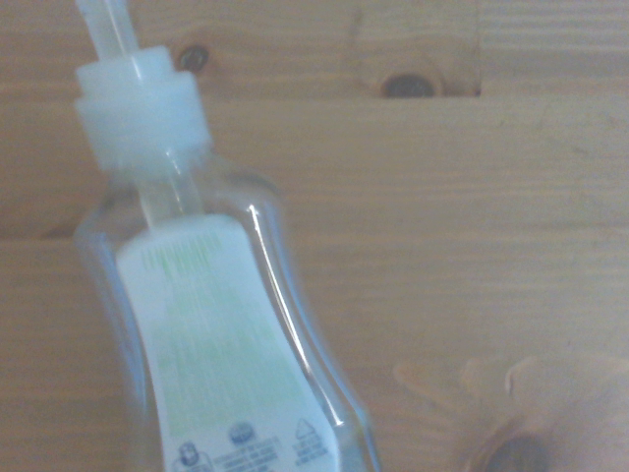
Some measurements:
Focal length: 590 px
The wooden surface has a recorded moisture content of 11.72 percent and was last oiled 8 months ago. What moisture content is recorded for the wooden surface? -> 11.72 percent
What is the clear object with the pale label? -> It is a see-through plastic pump bottle.
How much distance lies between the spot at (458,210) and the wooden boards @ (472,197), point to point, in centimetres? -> 0.7
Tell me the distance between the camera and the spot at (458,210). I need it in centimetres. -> 21.9
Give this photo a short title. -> Clear pump bottle on knotty wood
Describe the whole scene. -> A transparent pump bottle with a whitish top lies on a wooden surface with visible grain and dark knots. Its label is pale with green print and some small dark symbols near the bottom of the view. The picture is somewhat blurry.
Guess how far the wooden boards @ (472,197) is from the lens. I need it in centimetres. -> 22.0
